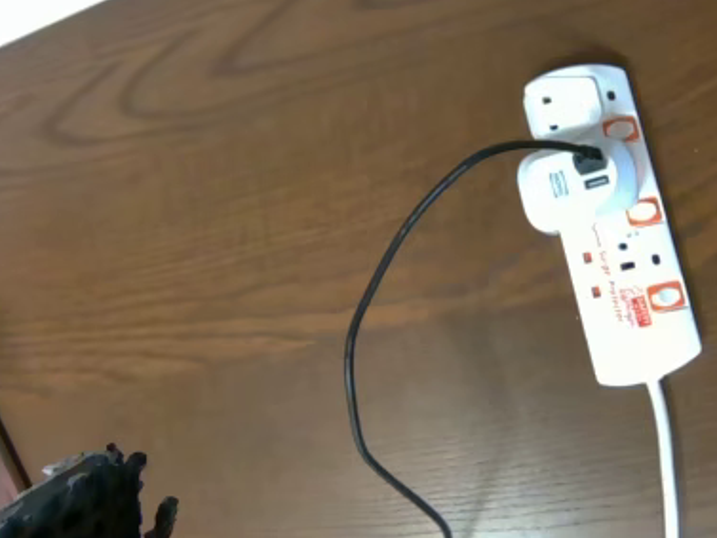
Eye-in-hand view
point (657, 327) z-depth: 14 inches
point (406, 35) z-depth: 18 inches
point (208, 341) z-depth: 21 inches
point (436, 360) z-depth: 17 inches
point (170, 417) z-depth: 21 inches
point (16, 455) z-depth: 24 inches
